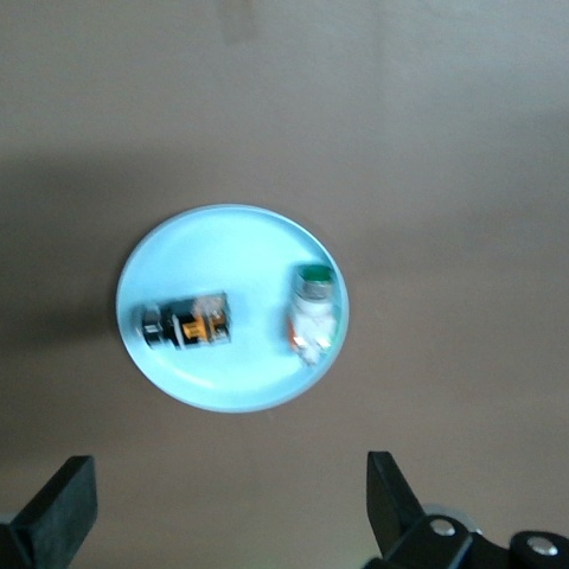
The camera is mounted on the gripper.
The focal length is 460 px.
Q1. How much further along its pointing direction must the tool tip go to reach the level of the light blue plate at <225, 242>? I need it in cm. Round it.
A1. 20 cm

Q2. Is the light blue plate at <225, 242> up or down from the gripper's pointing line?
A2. Up

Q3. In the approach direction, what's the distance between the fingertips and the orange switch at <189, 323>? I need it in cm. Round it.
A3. 20 cm

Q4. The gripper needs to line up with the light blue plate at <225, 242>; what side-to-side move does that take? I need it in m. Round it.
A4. 0.02 m to the left

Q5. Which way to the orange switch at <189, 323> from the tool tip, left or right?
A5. Left

